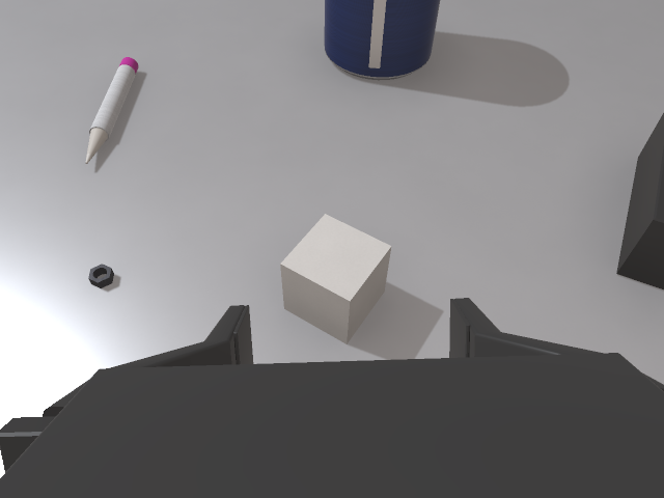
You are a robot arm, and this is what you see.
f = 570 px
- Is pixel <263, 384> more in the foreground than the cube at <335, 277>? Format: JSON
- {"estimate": true}
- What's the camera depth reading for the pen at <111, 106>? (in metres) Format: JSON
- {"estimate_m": 0.337}
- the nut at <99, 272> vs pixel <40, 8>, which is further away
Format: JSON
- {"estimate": "pixel <40, 8>"}
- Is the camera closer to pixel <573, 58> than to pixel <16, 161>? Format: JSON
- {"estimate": false}
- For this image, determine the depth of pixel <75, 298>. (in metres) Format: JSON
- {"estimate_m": 0.262}
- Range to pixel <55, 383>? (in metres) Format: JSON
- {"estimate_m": 0.236}
